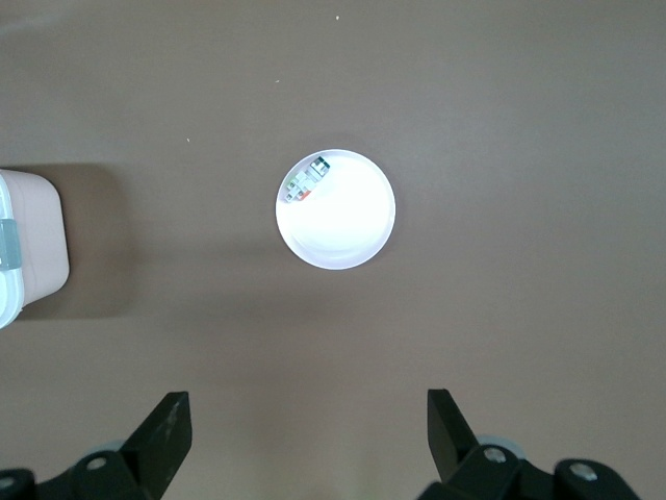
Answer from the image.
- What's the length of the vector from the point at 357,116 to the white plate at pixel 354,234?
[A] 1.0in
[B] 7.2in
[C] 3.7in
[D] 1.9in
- B
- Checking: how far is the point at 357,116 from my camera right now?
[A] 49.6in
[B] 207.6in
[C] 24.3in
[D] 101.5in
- C
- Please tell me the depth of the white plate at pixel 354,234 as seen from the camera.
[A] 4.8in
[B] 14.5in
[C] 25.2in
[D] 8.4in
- C
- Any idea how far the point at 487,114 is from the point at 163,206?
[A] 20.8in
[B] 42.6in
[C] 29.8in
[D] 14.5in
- A
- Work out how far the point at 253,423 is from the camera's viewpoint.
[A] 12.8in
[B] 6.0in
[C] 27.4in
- C
